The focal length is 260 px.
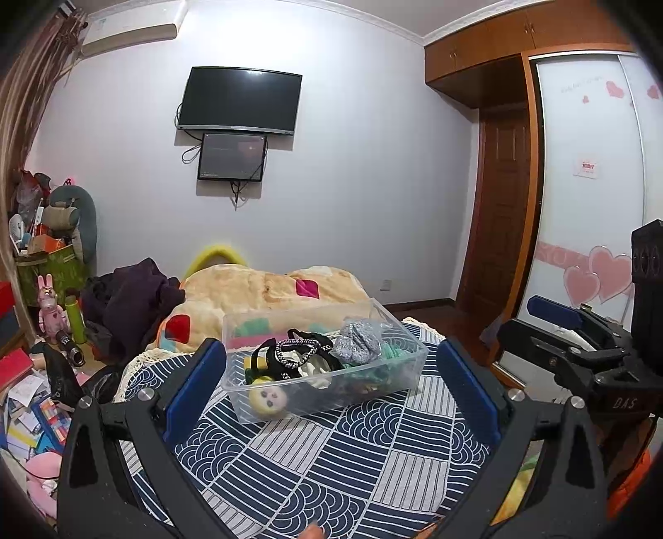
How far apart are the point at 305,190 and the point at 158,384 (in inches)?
58.43

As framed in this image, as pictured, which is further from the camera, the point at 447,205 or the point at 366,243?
the point at 447,205

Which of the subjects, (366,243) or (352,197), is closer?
(352,197)

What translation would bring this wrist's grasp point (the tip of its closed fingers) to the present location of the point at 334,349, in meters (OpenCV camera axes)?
(0.004, 0.066, 0.176)

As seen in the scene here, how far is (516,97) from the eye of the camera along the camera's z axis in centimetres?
135.3

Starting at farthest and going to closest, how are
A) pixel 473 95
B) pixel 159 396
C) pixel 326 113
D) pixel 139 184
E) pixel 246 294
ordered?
pixel 473 95 > pixel 326 113 > pixel 139 184 > pixel 246 294 > pixel 159 396

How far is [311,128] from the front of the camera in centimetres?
148.9

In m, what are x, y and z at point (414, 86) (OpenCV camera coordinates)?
(0.685, -1.514, 1.646)

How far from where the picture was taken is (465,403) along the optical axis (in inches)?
3.25

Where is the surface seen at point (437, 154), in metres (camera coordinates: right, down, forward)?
(0.912, -0.980, 1.906)

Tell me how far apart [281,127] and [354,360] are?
1.477 metres

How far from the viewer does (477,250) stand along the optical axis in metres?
2.096

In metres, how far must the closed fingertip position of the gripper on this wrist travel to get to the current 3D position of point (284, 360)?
0.175

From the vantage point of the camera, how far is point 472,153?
2.044m

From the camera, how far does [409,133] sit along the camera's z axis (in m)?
1.753

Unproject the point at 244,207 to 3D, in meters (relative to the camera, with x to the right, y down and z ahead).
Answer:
(-0.544, -0.378, 1.490)

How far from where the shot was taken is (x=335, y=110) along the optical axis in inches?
59.20

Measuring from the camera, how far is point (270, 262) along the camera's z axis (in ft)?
5.433

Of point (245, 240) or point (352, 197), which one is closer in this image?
point (245, 240)

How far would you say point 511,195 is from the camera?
5.559 feet

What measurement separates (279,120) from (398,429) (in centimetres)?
158.9

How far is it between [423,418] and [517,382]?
131.7cm

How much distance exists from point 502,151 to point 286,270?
211.2 centimetres

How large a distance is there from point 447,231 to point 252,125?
1.841 metres

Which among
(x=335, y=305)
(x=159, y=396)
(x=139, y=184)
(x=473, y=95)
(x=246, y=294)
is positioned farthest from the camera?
(x=473, y=95)

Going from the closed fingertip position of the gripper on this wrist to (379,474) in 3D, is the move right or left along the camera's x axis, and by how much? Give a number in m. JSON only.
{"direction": "right", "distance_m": 0.051}

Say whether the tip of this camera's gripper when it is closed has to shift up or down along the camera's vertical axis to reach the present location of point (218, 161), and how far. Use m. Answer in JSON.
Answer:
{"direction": "up", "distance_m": 0.653}
